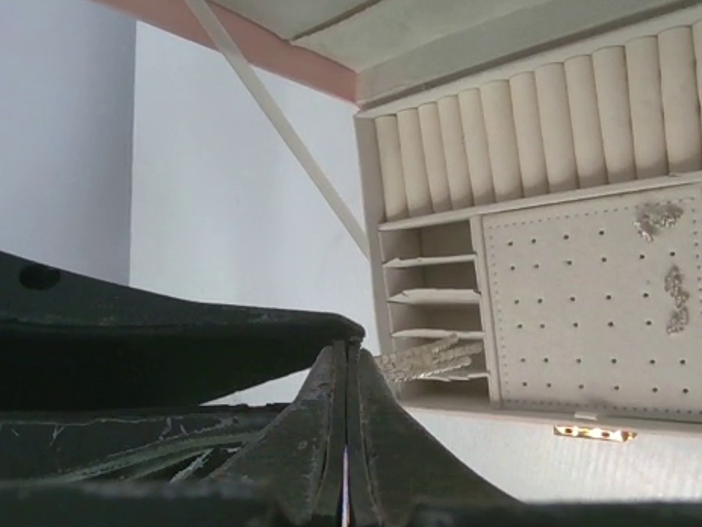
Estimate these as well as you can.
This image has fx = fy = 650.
22 centimeters: is the spot at (301, 124) farther than that from the camera? Return a boolean.
Answer:
True
is the spot at (501, 397) behind the spot at (43, 362) depth-wise
Return a boolean.
Answer:
True
Could you check if the spot at (12, 442) is closer to the camera than 24 centimeters? Return a boolean.
Answer:
True
